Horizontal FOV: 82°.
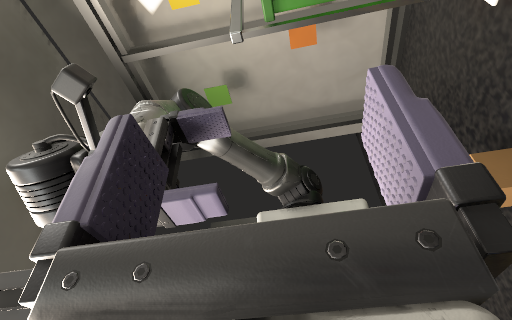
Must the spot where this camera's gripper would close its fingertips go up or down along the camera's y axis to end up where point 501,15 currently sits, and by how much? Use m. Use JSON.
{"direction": "up", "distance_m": 0.764}

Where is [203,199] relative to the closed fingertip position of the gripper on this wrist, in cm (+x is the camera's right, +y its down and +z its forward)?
(-4.3, 4.8, 12.1)

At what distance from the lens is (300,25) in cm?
135.2

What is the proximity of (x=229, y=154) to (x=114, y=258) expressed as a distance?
593mm

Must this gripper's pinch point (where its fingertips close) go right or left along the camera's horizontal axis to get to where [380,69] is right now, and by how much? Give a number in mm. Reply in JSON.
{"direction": "right", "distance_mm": 46}

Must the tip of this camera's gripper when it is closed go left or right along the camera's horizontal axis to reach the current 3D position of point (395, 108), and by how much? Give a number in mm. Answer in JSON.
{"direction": "right", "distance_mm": 45}

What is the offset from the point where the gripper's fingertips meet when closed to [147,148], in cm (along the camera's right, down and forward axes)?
(-4.6, 1.0, 0.0)

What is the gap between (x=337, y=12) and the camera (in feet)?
4.322

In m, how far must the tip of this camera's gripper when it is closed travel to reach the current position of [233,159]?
0.547

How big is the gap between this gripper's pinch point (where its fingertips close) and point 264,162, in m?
0.579

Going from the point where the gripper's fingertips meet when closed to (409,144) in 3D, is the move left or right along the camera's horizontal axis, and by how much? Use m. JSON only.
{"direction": "right", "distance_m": 0.044}

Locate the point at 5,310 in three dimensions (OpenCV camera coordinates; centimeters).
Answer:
(-61.2, 36.7, 72.5)

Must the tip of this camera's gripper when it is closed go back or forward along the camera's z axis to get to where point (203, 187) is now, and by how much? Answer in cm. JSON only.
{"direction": "forward", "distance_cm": 12.1}

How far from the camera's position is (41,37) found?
309.4 cm

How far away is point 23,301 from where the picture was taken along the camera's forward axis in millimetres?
76

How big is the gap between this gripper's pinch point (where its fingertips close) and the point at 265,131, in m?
3.674

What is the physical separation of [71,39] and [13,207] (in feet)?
6.168

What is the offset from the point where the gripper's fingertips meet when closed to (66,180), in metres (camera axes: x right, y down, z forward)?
(-0.187, 0.035, 0.164)

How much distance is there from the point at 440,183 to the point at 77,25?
12.818 feet

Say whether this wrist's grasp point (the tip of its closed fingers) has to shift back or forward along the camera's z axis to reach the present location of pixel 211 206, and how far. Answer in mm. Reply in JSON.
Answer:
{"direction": "forward", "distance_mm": 129}
